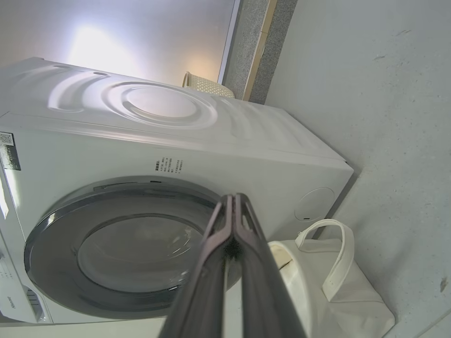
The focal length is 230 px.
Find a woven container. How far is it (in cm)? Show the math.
Position in the image: (207, 85)
Endpoints: (183, 79), (231, 90)
Span in pixels = √((231 − 183)² + (90 − 79)²) = 49 px
Actual span ≈ 23.8 cm
Depth = focal length × actual span ÷ span in pixels = 230 × 23.8 ÷ 49 = 111.7 cm
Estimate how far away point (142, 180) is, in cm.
42.3
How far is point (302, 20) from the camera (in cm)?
89.0
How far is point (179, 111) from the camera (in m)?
0.55
